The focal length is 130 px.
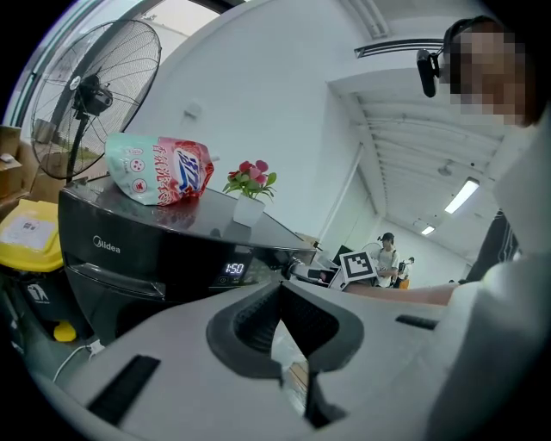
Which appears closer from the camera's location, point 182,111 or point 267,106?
point 182,111

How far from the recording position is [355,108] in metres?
1.252

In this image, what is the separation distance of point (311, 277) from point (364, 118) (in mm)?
2281

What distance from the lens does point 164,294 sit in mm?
155

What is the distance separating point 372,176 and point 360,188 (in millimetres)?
422

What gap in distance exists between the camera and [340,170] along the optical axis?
1.662 meters

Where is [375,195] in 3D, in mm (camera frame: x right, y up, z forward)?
(2843, 632, 3206)

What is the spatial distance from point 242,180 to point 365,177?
315.7cm

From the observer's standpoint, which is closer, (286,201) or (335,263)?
(286,201)

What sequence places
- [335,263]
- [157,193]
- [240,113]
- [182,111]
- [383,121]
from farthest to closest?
[335,263] → [383,121] → [240,113] → [182,111] → [157,193]

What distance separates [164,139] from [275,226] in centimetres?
40.3

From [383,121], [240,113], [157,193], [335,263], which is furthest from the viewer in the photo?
[335,263]

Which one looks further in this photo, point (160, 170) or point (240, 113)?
point (240, 113)

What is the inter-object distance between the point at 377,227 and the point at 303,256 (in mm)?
5449

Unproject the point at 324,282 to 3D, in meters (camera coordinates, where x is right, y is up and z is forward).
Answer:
(0.103, -0.143, 0.258)

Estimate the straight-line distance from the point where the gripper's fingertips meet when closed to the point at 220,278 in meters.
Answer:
0.155

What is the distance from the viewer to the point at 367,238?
4.402 metres

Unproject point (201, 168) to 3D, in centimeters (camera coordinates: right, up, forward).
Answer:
(-19.1, 12.6, 29.2)

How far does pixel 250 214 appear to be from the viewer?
0.308 metres

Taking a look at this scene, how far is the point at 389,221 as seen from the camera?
4.055 metres

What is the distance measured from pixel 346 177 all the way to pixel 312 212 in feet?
2.862

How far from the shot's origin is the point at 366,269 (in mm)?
218

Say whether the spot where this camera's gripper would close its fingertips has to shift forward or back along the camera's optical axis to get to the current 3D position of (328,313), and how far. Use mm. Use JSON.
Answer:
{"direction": "back", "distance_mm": 55}

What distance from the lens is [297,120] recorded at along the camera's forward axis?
1004 millimetres

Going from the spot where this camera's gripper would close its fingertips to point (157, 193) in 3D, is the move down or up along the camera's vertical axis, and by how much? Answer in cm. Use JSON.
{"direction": "up", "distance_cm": 9.2}

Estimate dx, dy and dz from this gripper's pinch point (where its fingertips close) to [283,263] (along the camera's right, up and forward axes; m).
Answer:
(0.008, -0.059, 0.195)

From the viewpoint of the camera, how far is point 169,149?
0.629 feet
